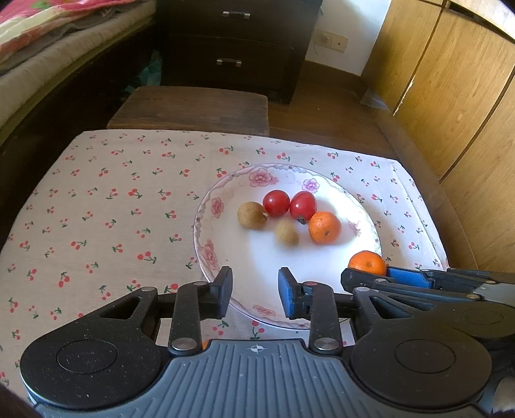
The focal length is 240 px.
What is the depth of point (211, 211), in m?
0.230
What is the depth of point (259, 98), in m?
0.439
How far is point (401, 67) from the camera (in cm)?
77.6
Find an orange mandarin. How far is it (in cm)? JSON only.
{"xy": [324, 227], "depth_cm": 23.3}
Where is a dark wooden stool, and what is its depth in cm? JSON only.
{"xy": [193, 109], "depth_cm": 37.9}
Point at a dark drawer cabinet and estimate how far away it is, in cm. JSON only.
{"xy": [231, 41], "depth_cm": 69.7}
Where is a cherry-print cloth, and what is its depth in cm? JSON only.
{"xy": [96, 209], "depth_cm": 23.2}
